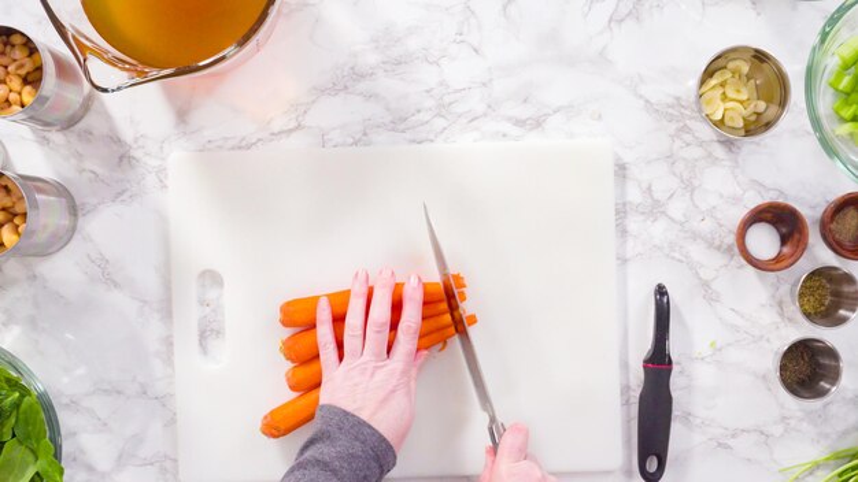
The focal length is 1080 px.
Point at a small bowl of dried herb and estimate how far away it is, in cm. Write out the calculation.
Location: (810, 369)
Endpoints: (777, 363), (842, 374)
Size in the image = sqrt((842 - 777)^2 + (374 - 363)^2) = 66 px
True size: about 5.9 cm
Depth = focal length * true size / size in the image = 1080 * 5.9 / 66 = 96.5 cm
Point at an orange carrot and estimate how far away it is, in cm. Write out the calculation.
Location: (426, 340)
Endpoints: (287, 382), (476, 318)
Size in the image = sqrt((476 - 287)^2 + (382 - 318)^2) = 200 px
True size: about 17.6 cm
Depth = focal length * true size / size in the image = 1080 * 17.6 / 200 = 95.0 cm
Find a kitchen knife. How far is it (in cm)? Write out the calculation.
Location: (465, 336)
Endpoints: (424, 204), (495, 448)
Size in the image = sqrt((495 - 424)^2 + (448 - 204)^2) = 254 px
True size: about 22.1 cm
Depth = focal length * true size / size in the image = 1080 * 22.1 / 254 = 94.0 cm
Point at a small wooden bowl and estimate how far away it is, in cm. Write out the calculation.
Location: (786, 232)
Endpoints: (736, 243), (807, 229)
Size in the image = sqrt((807 - 736)^2 + (243 - 229)^2) = 72 px
True size: about 6.5 cm
Depth = focal length * true size / size in the image = 1080 * 6.5 / 72 = 97.5 cm
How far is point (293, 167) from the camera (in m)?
0.97
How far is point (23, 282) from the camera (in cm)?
99.1
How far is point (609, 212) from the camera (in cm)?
96.6
